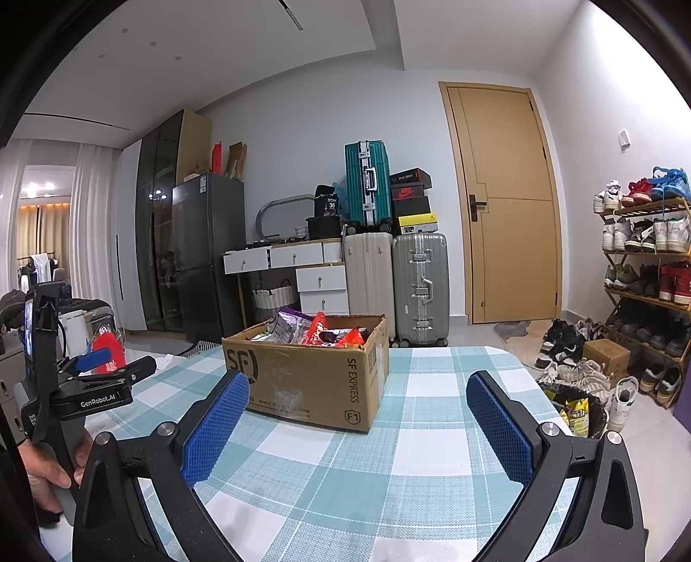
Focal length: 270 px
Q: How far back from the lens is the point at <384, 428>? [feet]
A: around 1.0 feet
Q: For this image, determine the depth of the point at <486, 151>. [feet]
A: around 6.6 feet
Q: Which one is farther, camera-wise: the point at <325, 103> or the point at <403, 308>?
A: the point at <325, 103>
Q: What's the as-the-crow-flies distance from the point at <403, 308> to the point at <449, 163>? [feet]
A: around 4.7 feet
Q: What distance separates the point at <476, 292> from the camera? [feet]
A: around 7.5 feet
